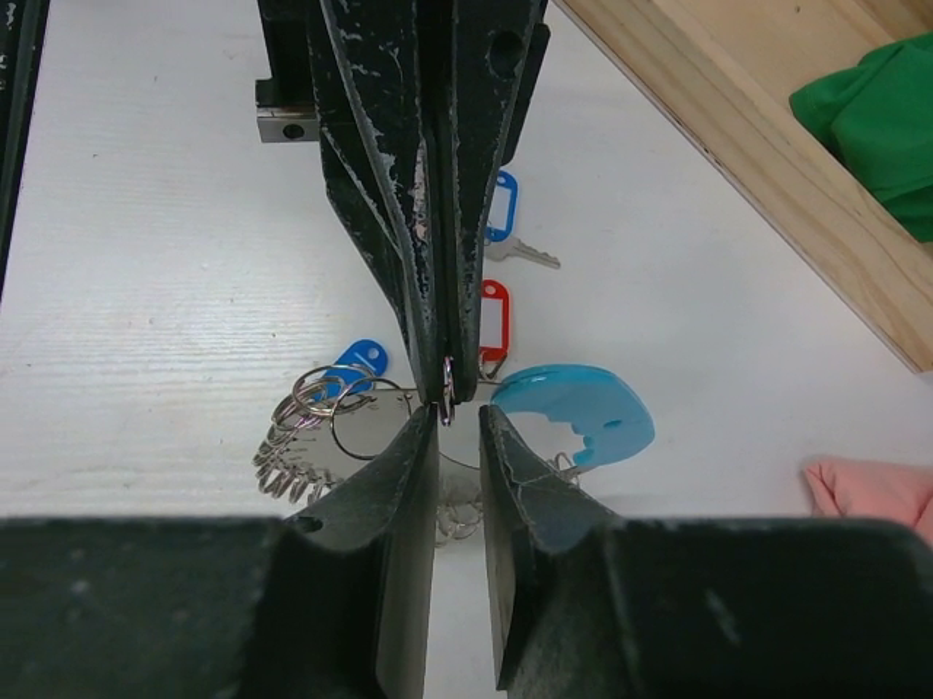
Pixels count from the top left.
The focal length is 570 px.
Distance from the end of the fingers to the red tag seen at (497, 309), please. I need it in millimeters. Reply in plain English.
roughly 176 mm
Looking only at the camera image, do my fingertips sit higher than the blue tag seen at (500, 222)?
No.
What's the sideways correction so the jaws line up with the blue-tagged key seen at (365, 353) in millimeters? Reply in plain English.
Just about 51 mm to the left.
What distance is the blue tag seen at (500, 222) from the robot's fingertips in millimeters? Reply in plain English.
About 209 mm.
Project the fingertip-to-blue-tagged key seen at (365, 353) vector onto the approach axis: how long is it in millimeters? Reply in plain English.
107 mm more.
